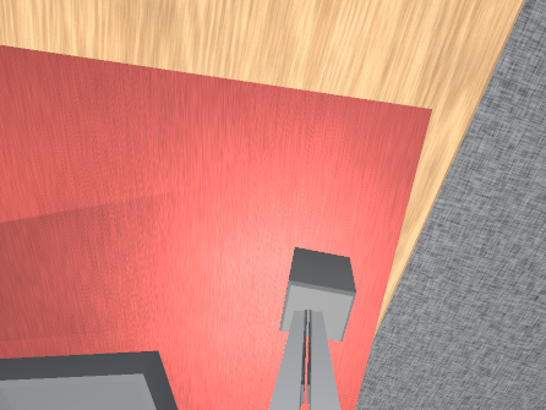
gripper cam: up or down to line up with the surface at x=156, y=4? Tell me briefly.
Shift up, then it points at the surface at x=156, y=4.
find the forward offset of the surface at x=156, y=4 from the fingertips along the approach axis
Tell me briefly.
Approximately 6.1 centimetres.
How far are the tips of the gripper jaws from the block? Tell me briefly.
I'd put it at 1.8 centimetres.
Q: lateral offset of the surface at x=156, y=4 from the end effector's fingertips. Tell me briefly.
For the surface at x=156, y=4: 6.5 centimetres to the left.
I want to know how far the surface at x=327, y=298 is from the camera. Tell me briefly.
Approximately 14.9 centimetres.
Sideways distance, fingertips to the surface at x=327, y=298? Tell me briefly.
Roughly 0.8 centimetres to the right.
